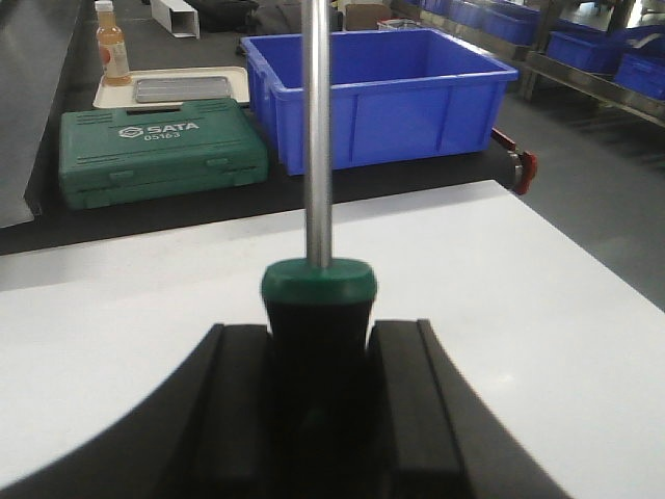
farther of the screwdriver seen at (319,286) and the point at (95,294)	point at (95,294)
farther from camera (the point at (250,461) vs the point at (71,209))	point at (71,209)
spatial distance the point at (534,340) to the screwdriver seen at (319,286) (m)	0.683
